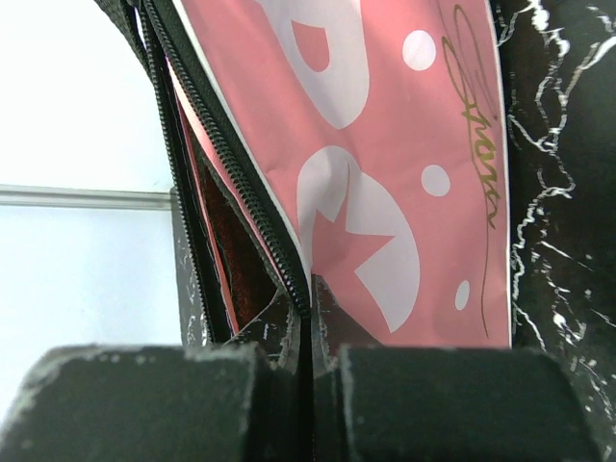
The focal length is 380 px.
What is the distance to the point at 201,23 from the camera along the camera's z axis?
113 millimetres

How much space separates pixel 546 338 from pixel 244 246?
216mm

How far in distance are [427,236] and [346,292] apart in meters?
0.064

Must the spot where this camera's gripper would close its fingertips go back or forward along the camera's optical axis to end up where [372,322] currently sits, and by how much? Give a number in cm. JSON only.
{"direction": "forward", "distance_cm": 2.0}

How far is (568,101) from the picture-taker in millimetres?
231

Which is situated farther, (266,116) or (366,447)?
(266,116)

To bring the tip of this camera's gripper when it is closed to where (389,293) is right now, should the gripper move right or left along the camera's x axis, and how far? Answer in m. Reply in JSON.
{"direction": "right", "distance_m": 0.038}

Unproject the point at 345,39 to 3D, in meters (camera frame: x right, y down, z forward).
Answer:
(0.015, -0.090, 0.172)

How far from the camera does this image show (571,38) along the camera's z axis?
229 millimetres

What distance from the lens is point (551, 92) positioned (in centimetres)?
23.8

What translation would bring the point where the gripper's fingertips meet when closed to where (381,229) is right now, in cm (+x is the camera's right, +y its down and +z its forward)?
(3.5, -2.2, 2.9)

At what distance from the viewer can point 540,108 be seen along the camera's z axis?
243 millimetres

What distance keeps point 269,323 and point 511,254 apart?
22.0 centimetres

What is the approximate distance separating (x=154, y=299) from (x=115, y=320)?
0.078 meters

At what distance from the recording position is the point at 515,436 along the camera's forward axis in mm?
30

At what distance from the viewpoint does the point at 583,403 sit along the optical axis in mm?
225

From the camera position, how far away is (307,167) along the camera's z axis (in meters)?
0.142

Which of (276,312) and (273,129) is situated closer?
(276,312)

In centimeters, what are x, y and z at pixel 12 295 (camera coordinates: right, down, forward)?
(-49.3, 10.0, 61.3)

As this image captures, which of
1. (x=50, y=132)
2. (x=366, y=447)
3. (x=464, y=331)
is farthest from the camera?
(x=50, y=132)

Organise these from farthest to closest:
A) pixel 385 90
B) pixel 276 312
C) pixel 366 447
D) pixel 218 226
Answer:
pixel 385 90 > pixel 218 226 > pixel 276 312 > pixel 366 447

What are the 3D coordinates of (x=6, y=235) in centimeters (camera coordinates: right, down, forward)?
(-51.0, 0.0, 62.1)

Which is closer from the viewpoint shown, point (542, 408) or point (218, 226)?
point (542, 408)

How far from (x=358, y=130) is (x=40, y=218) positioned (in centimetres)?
69.1

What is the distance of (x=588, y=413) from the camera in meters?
0.223

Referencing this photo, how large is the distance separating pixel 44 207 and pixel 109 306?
0.209 metres

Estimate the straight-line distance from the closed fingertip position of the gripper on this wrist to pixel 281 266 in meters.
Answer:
0.042
